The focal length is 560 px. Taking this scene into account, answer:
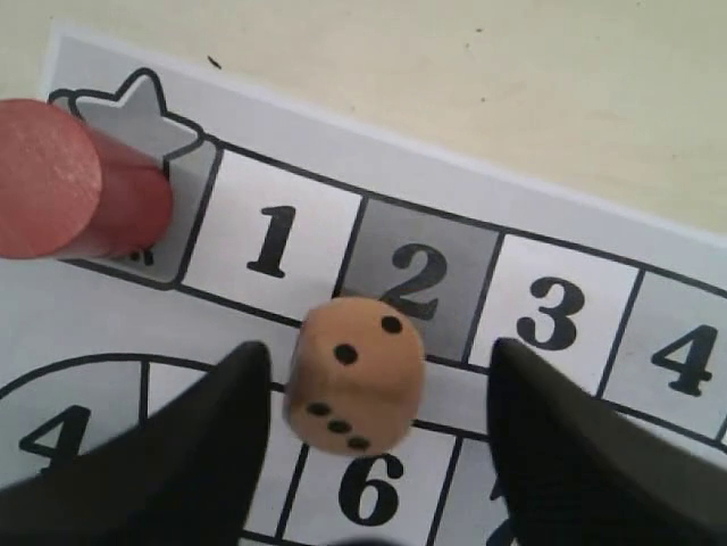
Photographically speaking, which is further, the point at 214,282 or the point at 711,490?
the point at 214,282

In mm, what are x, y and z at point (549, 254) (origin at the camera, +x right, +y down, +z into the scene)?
(60, 1, 181)

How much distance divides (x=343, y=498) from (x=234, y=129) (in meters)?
0.120

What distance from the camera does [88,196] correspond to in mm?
117

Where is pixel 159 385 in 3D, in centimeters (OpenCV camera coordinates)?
(-6.2, 4.1, 17.2)

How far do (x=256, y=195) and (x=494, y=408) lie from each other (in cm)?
9.9

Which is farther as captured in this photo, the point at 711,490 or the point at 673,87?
the point at 673,87

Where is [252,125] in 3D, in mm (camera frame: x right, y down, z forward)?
(-34, -39, 175)

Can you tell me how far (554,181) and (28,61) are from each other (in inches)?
6.55

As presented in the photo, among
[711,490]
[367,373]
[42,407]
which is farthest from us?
[42,407]

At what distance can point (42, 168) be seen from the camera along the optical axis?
0.116 metres

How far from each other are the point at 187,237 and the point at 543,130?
11.8 centimetres

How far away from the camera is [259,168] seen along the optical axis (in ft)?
0.574

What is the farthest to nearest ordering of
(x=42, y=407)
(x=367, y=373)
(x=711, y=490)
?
(x=42, y=407) → (x=367, y=373) → (x=711, y=490)

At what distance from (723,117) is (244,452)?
0.183 metres

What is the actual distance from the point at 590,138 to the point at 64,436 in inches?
7.40

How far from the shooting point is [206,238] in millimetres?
174

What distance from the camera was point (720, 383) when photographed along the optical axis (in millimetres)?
184

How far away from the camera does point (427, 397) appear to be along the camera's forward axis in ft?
0.586

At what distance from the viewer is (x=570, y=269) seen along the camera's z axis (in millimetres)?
182

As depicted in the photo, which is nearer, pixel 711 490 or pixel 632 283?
pixel 711 490

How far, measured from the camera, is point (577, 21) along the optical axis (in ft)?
0.603

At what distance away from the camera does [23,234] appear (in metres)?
0.116
